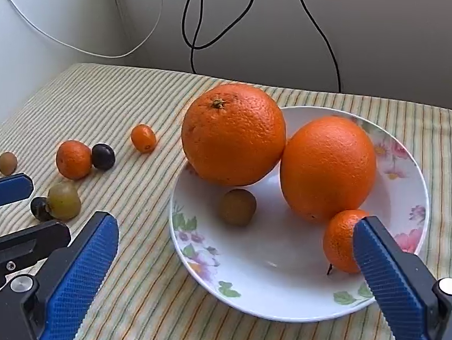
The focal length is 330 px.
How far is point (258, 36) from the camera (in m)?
0.492
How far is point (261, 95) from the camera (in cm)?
22.0
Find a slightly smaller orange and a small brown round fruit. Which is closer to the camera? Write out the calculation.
Slightly smaller orange: pixel (340, 228), depth: about 16.8 cm
Small brown round fruit: pixel (237, 207), depth: about 22.2 cm
Depths: 16.8 < 22.2
Closer to the camera: slightly smaller orange
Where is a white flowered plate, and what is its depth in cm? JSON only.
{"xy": [266, 269], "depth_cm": 19.7}
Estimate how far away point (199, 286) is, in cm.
20.2
